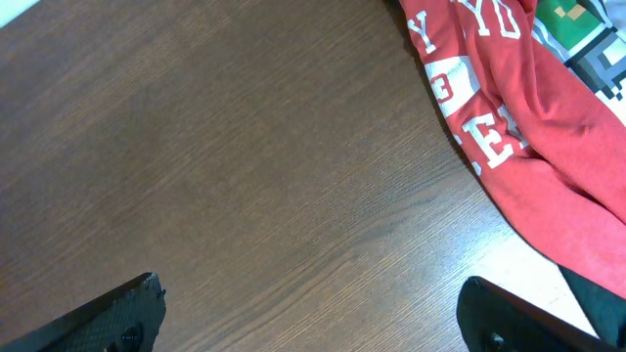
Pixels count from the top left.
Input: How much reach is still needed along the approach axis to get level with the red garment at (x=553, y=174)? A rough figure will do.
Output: 0.20 meters.
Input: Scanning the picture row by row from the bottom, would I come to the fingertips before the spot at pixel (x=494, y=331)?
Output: No.
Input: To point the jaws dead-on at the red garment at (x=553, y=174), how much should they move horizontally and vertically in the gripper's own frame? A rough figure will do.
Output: Shift 0.23 meters right and 0.05 meters down.
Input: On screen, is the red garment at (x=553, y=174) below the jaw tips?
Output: No.
